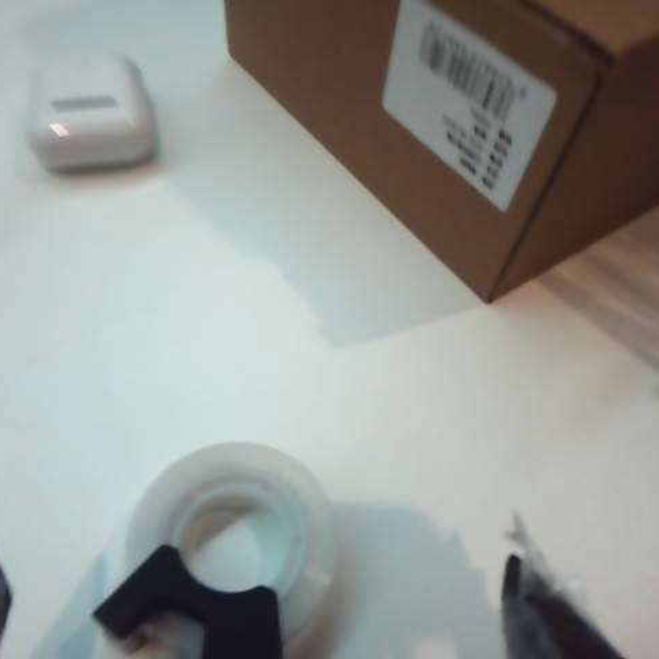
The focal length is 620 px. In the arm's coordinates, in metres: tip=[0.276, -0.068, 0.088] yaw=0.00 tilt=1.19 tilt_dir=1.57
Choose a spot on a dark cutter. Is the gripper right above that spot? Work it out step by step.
Dark cutter: at (198, 611)
Spot straight below the gripper: (263, 641)
Error right in the image: about -0.014 m
Error up in the image: about 0.005 m
Image right, in the arm's axes = (cos(yaw), sin(yaw)) = (cos(0.00), sin(0.00)) = (1.000, 0.000)
Image up, in the arm's axes = (-sin(yaw), cos(yaw)) = (0.000, 1.000)
Move = error right * image right + error up * image up = -0.014 * (1.000, 0.000) + 0.005 * (0.000, 1.000) = (-0.014, 0.005) m
Goal = tip + move = (0.276, -0.068) + (-0.014, 0.005) = (0.262, -0.063) m
Length of the move = sqrt((-0.014)^2 + 0.005^2) = 0.015 m
Lined up (within 0.02 m)? 0.015 < 0.02, so yes
